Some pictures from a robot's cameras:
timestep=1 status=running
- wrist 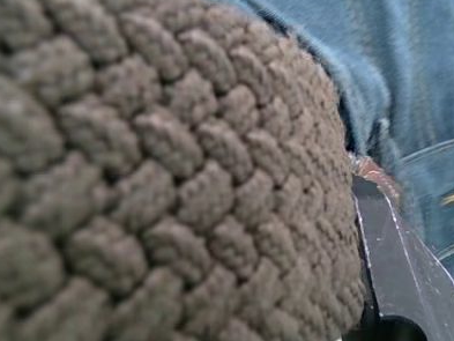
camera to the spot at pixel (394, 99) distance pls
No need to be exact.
17 centimetres

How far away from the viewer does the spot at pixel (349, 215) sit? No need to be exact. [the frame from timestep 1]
7 centimetres

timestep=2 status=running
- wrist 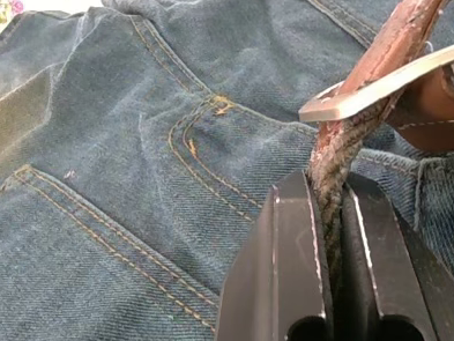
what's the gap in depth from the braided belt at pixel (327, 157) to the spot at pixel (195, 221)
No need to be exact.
9 centimetres

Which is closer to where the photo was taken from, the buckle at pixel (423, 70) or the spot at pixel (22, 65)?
the buckle at pixel (423, 70)

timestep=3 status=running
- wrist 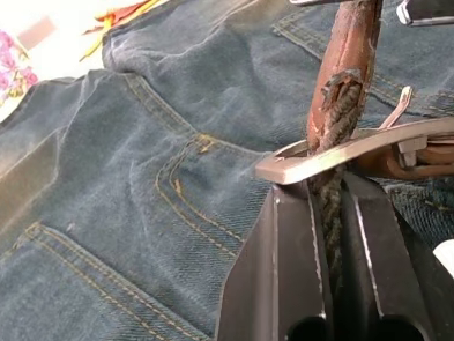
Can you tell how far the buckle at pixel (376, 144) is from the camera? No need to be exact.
8 centimetres

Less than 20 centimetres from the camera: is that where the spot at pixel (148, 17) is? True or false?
false

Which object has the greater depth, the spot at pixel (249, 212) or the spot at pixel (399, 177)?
the spot at pixel (249, 212)

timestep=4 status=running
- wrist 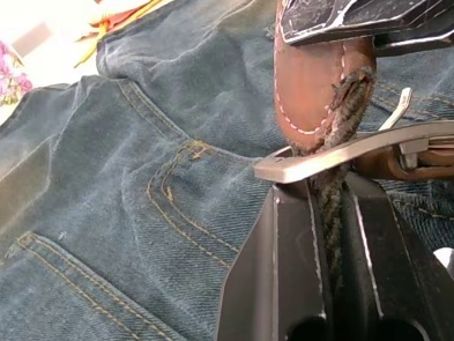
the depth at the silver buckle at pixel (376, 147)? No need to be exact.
8 centimetres

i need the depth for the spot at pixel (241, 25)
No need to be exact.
31 centimetres

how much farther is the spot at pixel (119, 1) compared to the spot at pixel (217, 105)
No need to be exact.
28 centimetres

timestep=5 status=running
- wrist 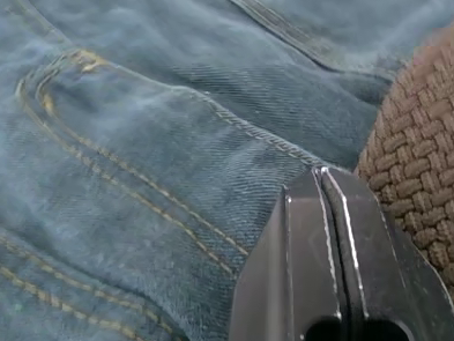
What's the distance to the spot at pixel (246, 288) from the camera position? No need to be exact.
7 centimetres

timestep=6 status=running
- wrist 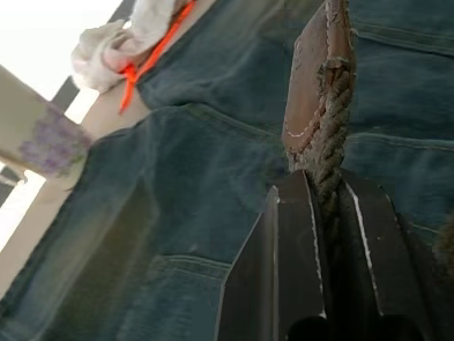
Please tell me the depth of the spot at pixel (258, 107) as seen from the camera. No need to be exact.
29 centimetres

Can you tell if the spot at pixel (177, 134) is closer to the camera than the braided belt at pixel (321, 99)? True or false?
false

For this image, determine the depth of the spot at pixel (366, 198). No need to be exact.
7 centimetres

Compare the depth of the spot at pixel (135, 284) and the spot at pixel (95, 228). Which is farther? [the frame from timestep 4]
the spot at pixel (95, 228)

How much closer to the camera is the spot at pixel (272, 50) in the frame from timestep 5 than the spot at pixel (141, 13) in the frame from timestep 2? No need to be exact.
12 centimetres

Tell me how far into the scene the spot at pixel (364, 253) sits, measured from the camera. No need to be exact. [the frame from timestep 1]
7 centimetres

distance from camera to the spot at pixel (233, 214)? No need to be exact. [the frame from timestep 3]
17 centimetres

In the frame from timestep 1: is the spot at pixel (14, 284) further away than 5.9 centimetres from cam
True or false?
false

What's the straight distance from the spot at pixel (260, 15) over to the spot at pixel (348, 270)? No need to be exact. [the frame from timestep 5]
16 centimetres

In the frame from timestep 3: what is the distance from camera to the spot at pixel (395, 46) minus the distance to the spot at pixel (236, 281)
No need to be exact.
14 centimetres

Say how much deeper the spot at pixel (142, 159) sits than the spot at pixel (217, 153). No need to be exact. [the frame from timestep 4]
3 centimetres

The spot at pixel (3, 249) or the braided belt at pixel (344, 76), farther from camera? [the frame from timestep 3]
the spot at pixel (3, 249)

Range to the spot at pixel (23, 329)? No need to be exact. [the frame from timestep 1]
4 centimetres

